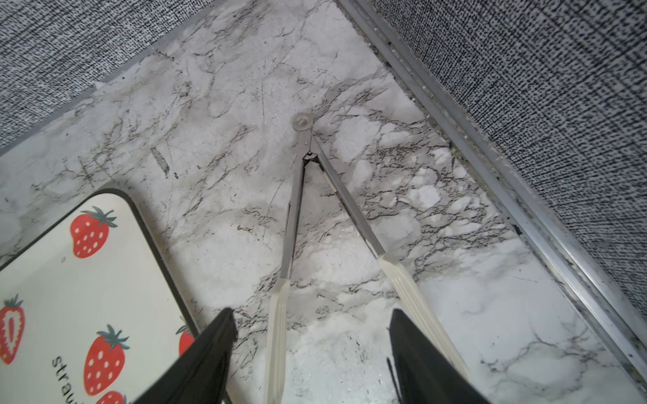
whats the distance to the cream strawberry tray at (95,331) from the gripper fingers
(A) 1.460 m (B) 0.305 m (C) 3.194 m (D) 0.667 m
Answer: (B)
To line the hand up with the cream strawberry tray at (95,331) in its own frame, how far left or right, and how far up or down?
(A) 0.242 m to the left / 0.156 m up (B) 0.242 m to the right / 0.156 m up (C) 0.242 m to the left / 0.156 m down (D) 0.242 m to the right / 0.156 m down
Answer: (C)
